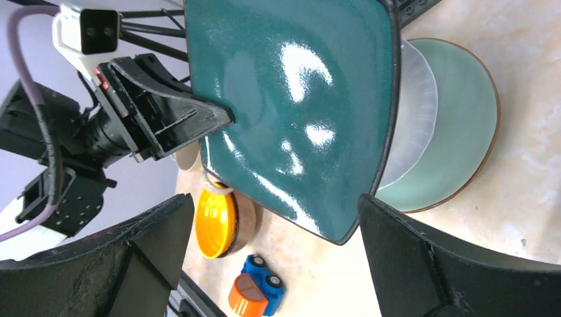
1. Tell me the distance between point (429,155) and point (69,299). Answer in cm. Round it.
Around 32 centimetres.
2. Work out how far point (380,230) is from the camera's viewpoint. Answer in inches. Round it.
About 5 inches from the camera.
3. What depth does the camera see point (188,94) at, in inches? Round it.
It's roughly 11 inches from the lens.
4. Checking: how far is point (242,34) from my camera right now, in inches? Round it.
The depth is 8 inches.
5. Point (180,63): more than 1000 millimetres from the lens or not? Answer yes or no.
no
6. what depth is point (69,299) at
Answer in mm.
Around 62 millimetres.
